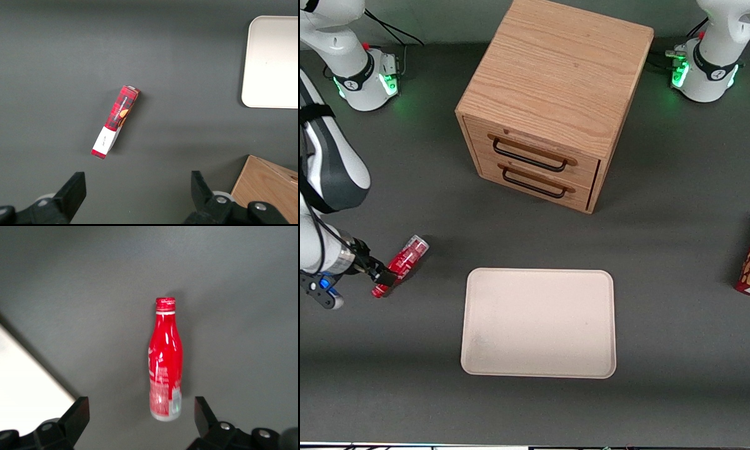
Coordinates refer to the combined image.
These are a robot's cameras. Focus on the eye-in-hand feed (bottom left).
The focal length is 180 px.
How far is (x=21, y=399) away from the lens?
1.043 ft

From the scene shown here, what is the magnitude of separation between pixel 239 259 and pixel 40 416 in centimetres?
42.4

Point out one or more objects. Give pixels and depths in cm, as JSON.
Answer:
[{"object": "tray", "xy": [23, 380], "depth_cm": 30.8}, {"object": "bottle", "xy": [165, 362], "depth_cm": 24.9}]

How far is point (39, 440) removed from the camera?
0.274 feet

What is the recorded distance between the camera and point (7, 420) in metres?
0.329

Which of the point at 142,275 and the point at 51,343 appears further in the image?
the point at 51,343

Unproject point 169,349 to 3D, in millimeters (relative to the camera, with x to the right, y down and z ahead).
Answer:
(25, 15, 246)

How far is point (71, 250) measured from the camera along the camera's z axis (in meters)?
0.257

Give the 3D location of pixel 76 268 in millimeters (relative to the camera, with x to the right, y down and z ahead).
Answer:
(-110, -103, 263)

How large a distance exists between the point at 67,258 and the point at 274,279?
30.5cm

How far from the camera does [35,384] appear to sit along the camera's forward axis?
309 millimetres

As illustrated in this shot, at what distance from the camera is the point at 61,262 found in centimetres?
26.1

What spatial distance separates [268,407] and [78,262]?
396 millimetres

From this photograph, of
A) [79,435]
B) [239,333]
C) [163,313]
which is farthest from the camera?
[239,333]

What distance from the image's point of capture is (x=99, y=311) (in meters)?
0.279

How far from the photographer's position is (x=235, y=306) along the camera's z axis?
273 mm

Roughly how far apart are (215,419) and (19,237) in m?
0.331
